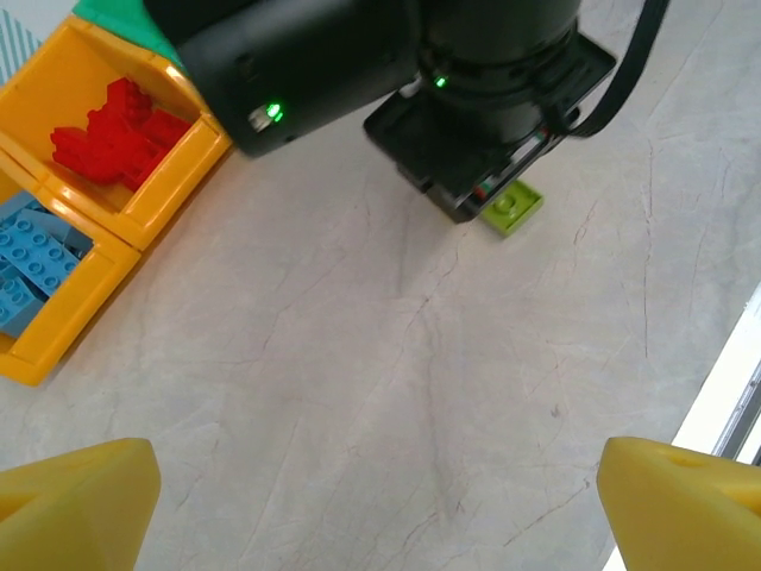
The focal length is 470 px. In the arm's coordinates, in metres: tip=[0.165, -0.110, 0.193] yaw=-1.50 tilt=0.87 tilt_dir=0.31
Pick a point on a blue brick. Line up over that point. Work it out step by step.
Blue brick: pixel (30, 249)
Spot straight below the gripper: (466, 469)
Error right in the picture ≈ -0.297 m
Error up in the picture ≈ 0.152 m
Picture right, in the arm's axes = (cos(yaw), sin(yaw)) = (cos(-1.50), sin(-1.50)) = (0.071, -0.997)
Picture up, in the arm's axes = (-sin(yaw), cos(yaw)) = (0.997, 0.071)
Move = error right · picture right + error up · picture up = -0.297 · (0.071, -0.997) + 0.152 · (0.997, 0.071) = (0.130, 0.307) m
Goal = tip + move = (0.165, -0.110) + (0.130, 0.307) = (0.295, 0.197) m
Distance to move = √(0.130² + 0.307²) = 0.333 m
Lined up already (within 0.02 m)? 0.333 ≥ 0.02, so no
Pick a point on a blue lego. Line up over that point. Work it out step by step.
Blue lego: pixel (19, 306)
Spot straight below the gripper: (466, 469)
Error right in the picture ≈ -0.303 m
Error up in the picture ≈ 0.112 m
Picture right, in the arm's axes = (cos(yaw), sin(yaw)) = (cos(-1.50), sin(-1.50)) = (0.071, -0.997)
Picture up, in the arm's axes = (-sin(yaw), cos(yaw)) = (0.997, 0.071)
Move = error right · picture right + error up · picture up = -0.303 · (0.071, -0.997) + 0.112 · (0.997, 0.071) = (0.090, 0.310) m
Goal = tip + move = (0.165, -0.110) + (0.090, 0.310) = (0.255, 0.200) m
Distance to move = √(0.090² + 0.310²) = 0.323 m
Lined up already (within 0.02 m)? 0.323 ≥ 0.02, so no
